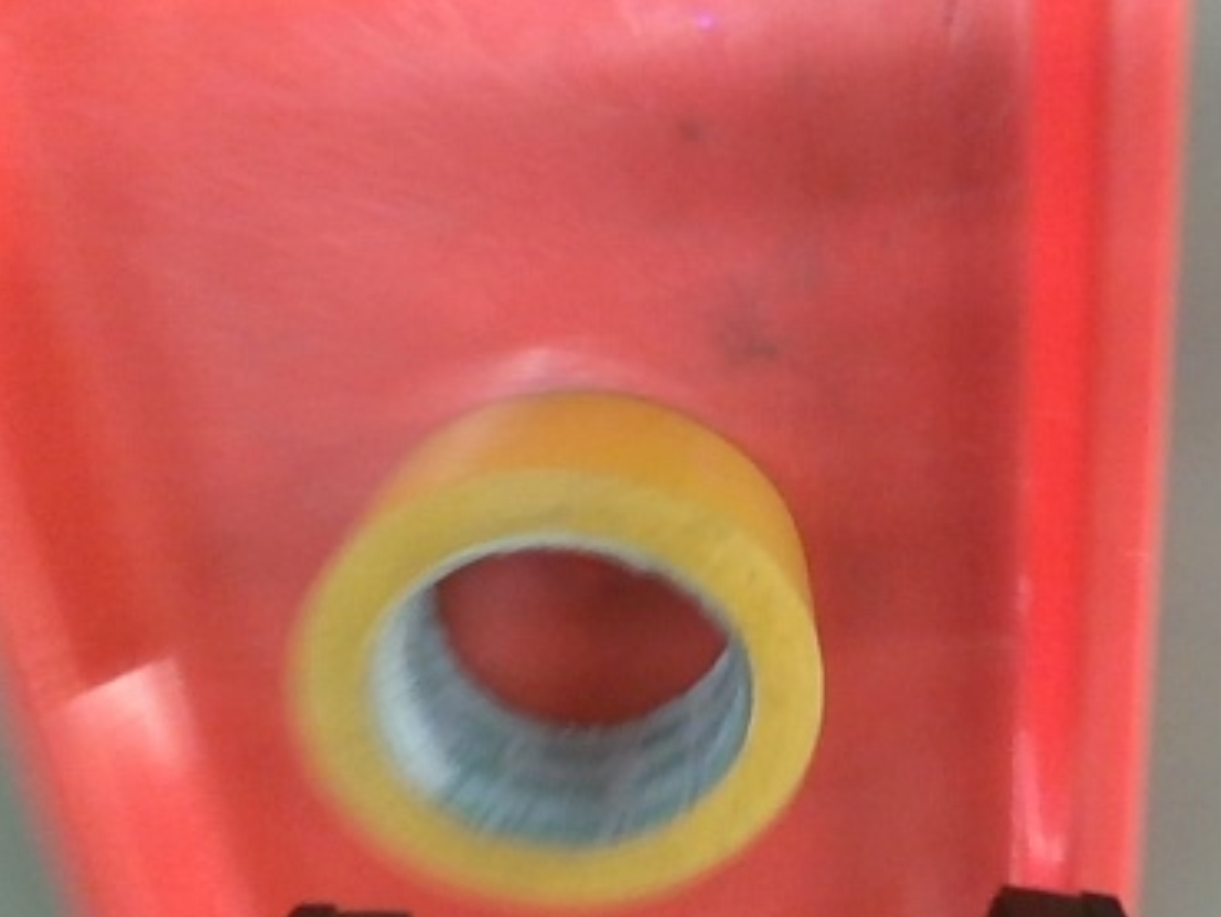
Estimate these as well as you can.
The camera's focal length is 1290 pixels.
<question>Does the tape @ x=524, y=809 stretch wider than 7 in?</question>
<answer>no</answer>
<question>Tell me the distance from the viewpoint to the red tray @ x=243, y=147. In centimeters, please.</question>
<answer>I'd estimate 27.1 cm.</answer>
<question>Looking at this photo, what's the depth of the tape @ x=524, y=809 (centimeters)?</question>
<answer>I'd estimate 30.4 cm.</answer>
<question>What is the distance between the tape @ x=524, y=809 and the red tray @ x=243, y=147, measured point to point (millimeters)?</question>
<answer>161 mm</answer>
